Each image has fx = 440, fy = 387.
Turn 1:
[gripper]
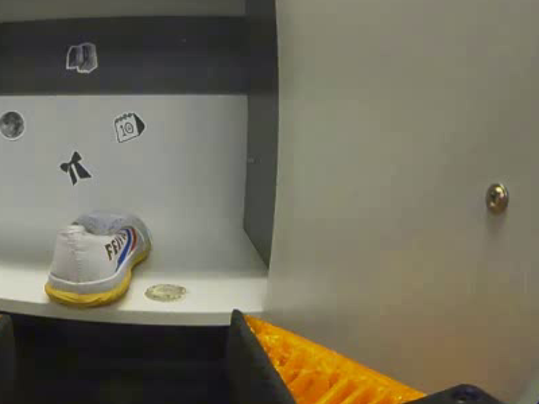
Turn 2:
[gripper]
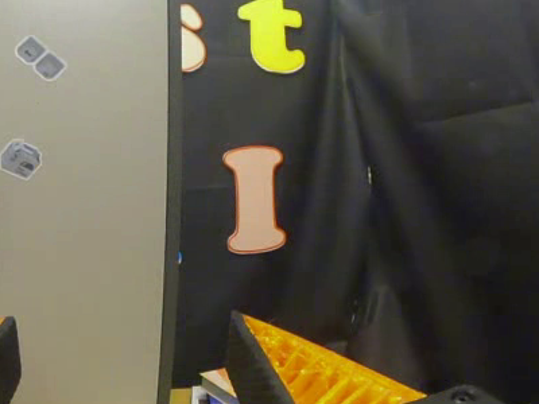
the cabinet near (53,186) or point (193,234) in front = cabinet near (53,186)
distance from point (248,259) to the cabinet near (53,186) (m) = 0.806
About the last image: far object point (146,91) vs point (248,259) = point (248,259)
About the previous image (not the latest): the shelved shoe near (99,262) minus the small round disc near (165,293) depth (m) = -0.050
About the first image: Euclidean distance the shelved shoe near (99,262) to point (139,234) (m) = 0.106
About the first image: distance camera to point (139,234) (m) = 0.413
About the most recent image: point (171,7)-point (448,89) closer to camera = point (171,7)
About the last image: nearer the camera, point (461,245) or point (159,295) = point (159,295)
